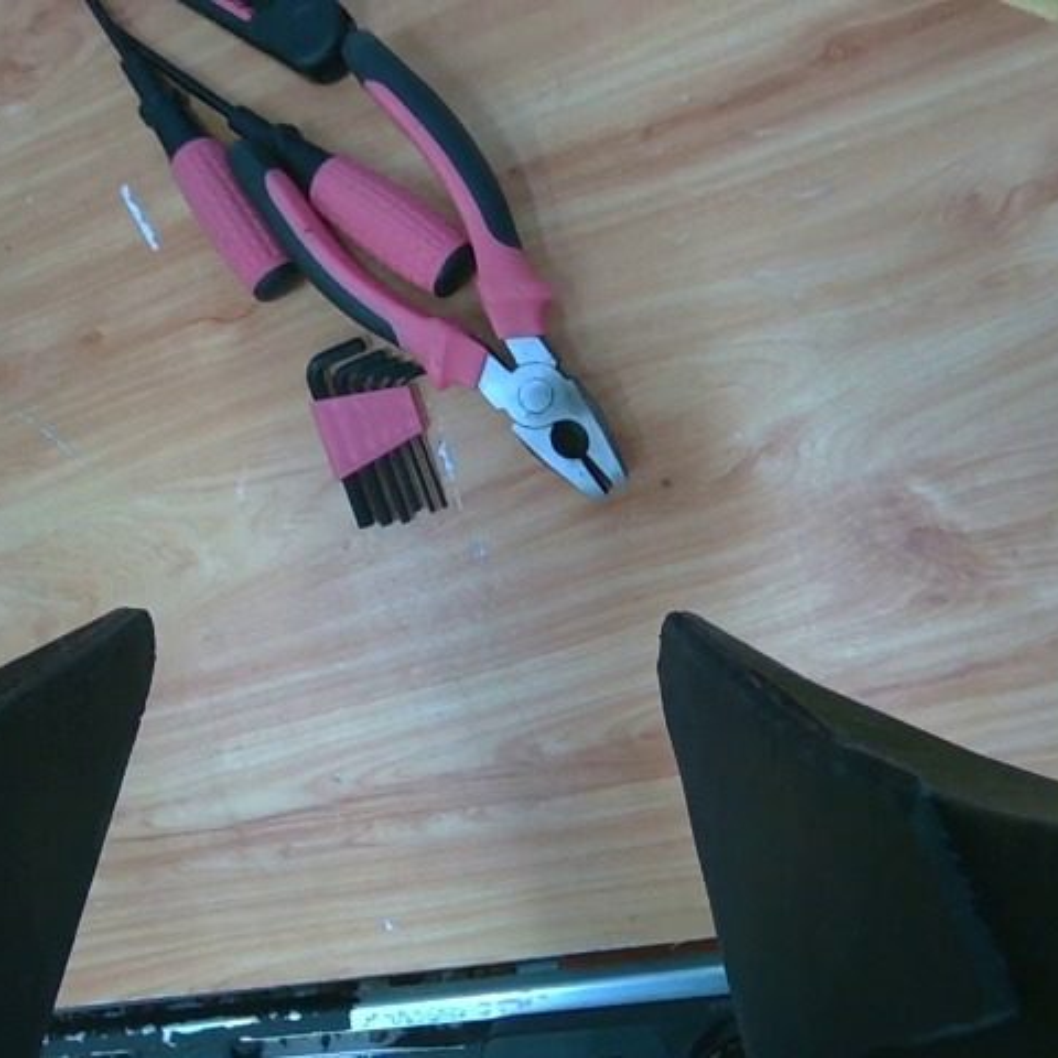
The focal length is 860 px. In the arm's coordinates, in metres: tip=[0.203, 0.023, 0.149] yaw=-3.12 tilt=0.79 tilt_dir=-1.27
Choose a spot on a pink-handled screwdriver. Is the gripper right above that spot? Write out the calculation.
Pink-handled screwdriver: pixel (221, 210)
Going straight down, the gripper lands at: (534, 536)
Gap right in the picture ≈ -0.099 m
Gap up in the picture ≈ 0.105 m
Picture right, in the arm's axes = (cos(yaw), sin(yaw)) = (cos(-3.12), sin(-3.12)) = (-1.000, -0.022)
Picture up, in the arm's axes = (-sin(yaw), cos(yaw)) = (0.022, -1.000)
Move = gap right × picture right + gap up × picture up = -0.099 × (-1.000, -0.022) + 0.105 × (0.022, -1.000) = (0.101, -0.103) m
Goal = tip + move = (0.203, 0.023) + (0.101, -0.103) = (0.304, -0.080) m
Length of the move = √(0.101² + (-0.103)²) = 0.144 m
Lined up (within 0.02 m)? 0.144 ≥ 0.02, so no
